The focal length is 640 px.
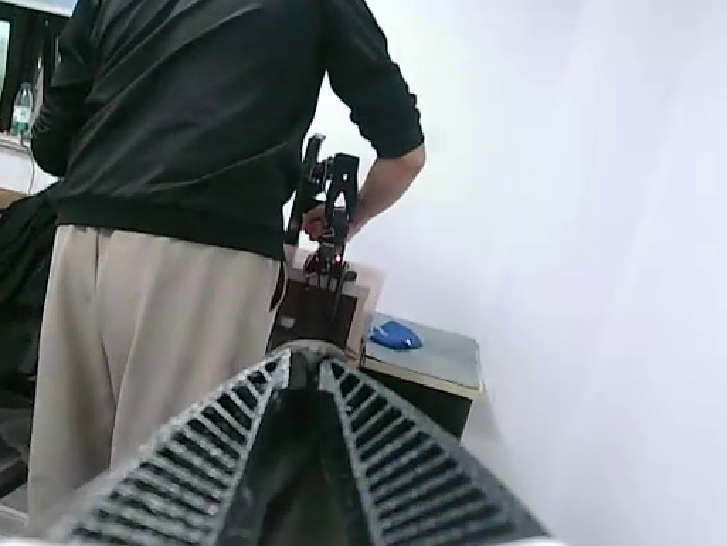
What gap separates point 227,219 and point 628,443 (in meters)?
0.898

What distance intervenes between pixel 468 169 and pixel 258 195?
1122 millimetres

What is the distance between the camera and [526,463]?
1.704 m

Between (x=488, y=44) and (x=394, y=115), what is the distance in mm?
1002

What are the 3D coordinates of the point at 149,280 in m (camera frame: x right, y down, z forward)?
(-0.267, 0.009, 0.799)

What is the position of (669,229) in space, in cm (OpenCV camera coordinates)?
(60.1, -8.7, 128.4)

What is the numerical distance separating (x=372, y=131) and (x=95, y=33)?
401 millimetres

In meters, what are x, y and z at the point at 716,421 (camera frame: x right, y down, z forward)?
(0.524, 0.221, 0.980)

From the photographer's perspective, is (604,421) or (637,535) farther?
(604,421)

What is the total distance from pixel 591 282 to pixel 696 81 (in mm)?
492

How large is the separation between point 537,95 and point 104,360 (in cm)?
137.7

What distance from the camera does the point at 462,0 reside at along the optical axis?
1.790 m

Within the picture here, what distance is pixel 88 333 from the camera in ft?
2.800

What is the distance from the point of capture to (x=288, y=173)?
0.853 meters

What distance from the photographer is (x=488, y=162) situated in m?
1.827

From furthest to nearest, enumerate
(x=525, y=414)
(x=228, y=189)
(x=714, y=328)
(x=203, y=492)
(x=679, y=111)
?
(x=525, y=414) → (x=679, y=111) → (x=714, y=328) → (x=228, y=189) → (x=203, y=492)

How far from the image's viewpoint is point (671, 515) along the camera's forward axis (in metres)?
1.048

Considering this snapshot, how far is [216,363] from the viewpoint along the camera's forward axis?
0.828m

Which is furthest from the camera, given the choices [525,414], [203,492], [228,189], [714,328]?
[525,414]

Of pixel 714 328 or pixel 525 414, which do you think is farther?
pixel 525 414

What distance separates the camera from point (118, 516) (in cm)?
8.5

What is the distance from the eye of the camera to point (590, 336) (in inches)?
60.22
